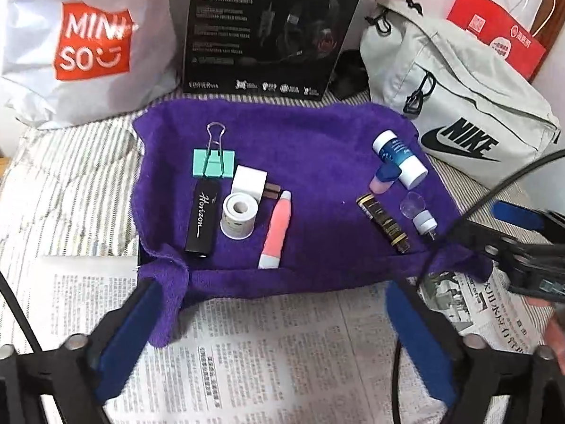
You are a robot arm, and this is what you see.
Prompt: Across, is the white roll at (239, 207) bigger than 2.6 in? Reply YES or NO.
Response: NO

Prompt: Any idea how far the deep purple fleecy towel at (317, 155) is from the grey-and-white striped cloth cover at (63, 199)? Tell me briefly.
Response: Around 11.4 in, point to point.

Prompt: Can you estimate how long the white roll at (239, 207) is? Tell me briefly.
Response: around 1.6 in

